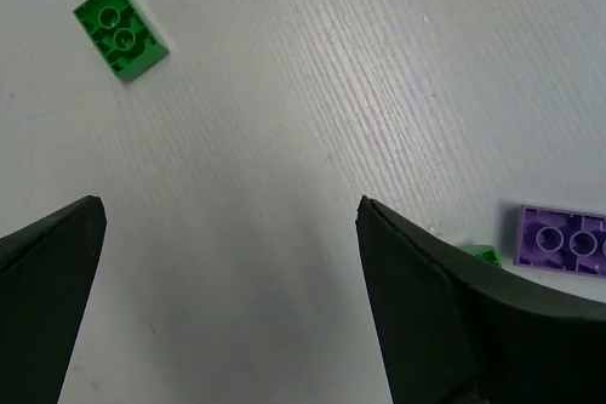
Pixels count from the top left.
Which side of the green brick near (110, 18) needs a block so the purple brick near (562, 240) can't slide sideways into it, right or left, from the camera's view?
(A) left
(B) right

B

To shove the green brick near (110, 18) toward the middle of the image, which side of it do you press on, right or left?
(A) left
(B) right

A

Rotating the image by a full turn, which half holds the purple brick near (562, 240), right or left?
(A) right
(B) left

A

